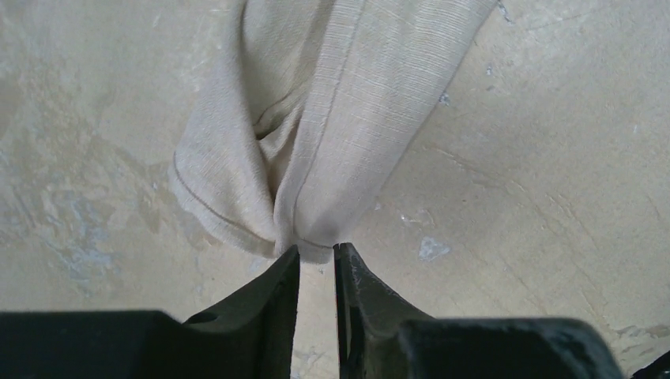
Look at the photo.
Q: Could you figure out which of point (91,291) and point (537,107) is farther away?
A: point (91,291)
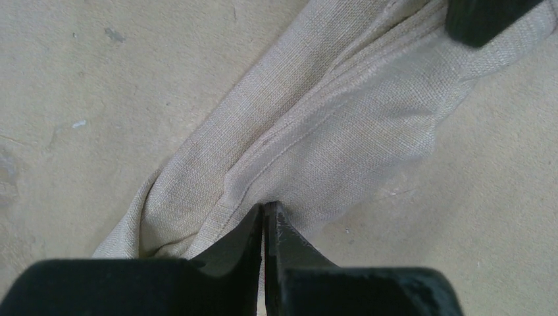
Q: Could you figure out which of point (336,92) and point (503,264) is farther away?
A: point (503,264)
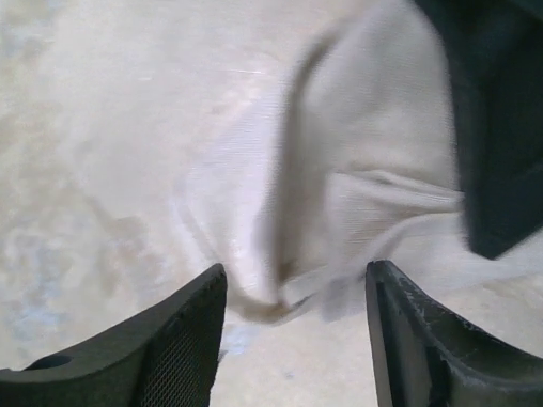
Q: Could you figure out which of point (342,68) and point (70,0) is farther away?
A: point (70,0)
